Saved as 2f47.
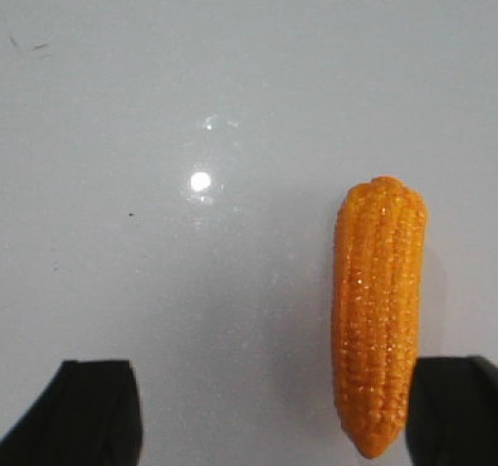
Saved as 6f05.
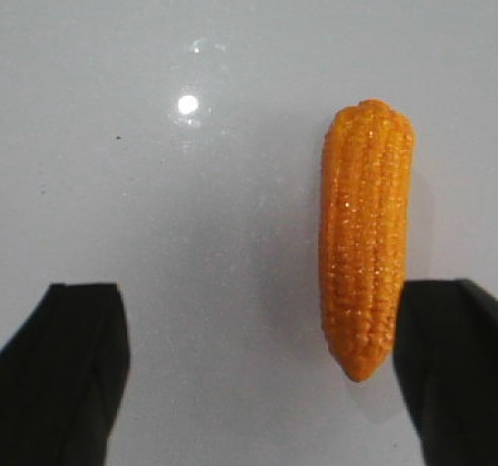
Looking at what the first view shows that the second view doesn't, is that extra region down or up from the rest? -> Up.
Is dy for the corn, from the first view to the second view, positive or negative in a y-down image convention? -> Negative.
